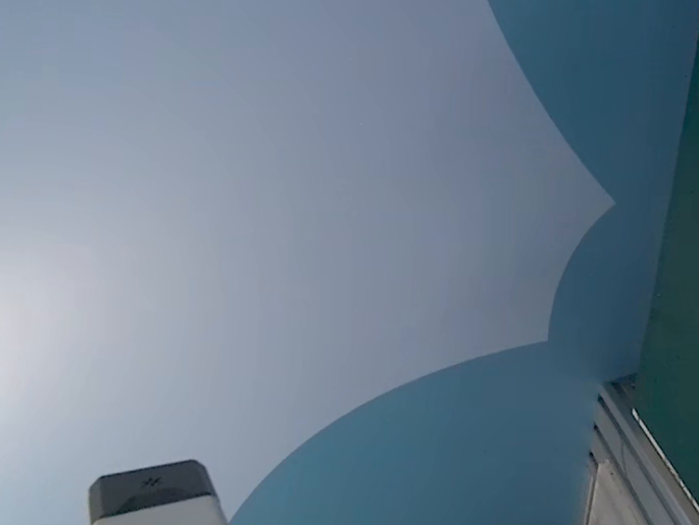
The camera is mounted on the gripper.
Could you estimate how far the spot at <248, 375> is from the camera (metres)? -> Approximately 0.588 metres
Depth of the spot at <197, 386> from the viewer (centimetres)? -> Approximately 59.1 centimetres
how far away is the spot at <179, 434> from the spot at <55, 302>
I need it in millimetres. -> Approximately 135 millimetres
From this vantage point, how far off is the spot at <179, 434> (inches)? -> Approximately 23.8 inches
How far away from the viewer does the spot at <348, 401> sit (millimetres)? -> Approximately 600 millimetres
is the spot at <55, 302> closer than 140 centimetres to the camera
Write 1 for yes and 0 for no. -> 1
